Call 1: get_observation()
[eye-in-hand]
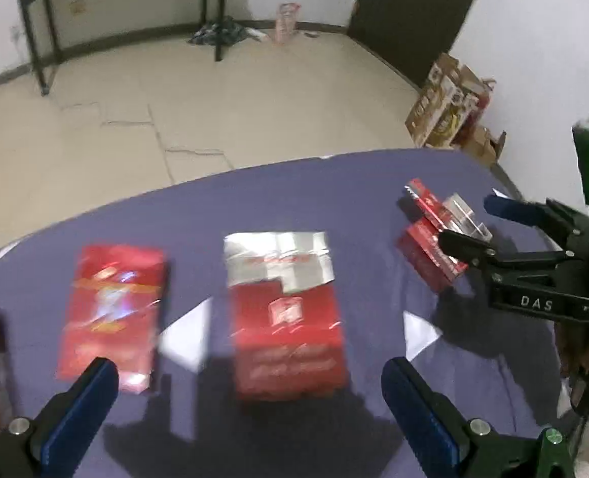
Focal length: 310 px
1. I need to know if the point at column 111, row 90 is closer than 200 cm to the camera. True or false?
True
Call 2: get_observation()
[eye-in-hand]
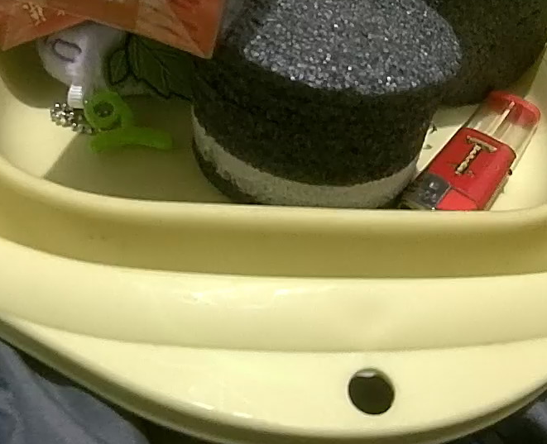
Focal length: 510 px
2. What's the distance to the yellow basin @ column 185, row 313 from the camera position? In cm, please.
7.4 cm
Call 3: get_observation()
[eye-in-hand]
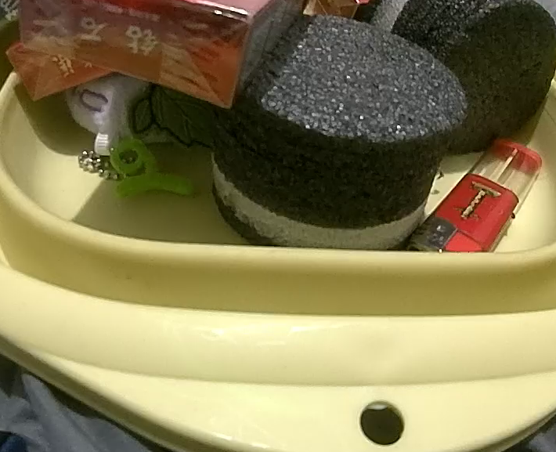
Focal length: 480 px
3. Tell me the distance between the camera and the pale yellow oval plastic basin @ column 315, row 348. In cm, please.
7.3 cm
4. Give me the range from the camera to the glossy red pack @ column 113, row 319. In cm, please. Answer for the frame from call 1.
15.8 cm
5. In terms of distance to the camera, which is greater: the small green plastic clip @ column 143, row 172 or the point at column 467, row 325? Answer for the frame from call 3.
The small green plastic clip @ column 143, row 172
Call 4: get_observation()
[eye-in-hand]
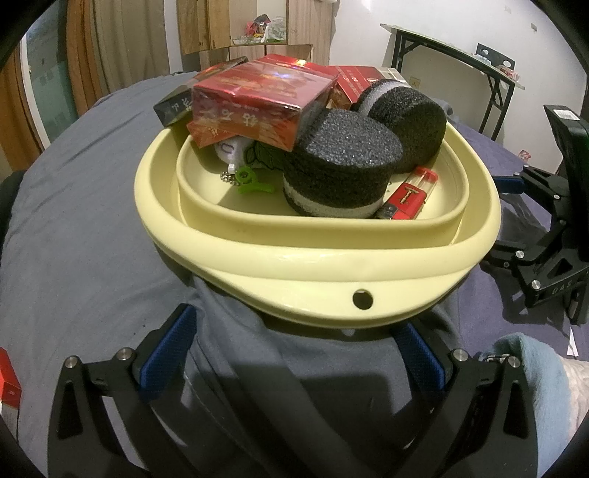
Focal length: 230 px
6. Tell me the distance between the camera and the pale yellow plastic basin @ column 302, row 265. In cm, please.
7.3 cm
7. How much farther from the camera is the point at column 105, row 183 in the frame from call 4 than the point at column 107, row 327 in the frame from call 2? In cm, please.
8.9 cm
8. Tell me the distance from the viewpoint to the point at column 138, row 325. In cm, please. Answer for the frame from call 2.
7.4 cm
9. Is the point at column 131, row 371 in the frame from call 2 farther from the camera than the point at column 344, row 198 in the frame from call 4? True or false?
False
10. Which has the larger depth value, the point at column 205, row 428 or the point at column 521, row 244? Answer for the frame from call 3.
The point at column 521, row 244
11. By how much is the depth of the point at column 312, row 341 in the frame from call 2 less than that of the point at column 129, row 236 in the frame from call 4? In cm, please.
5.9 cm
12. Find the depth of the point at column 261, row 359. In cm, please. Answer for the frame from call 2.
7.3 cm
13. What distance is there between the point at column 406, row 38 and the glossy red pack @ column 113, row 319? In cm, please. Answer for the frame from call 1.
228.6 cm
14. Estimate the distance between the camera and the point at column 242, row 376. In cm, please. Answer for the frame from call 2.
7.0 cm
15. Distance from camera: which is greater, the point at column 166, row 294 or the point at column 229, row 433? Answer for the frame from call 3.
The point at column 166, row 294
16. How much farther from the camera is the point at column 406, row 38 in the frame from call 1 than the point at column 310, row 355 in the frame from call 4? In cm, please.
158.8 cm
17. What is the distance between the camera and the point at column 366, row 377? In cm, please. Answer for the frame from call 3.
7.2 cm
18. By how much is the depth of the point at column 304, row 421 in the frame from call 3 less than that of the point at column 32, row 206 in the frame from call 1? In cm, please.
64.0 cm
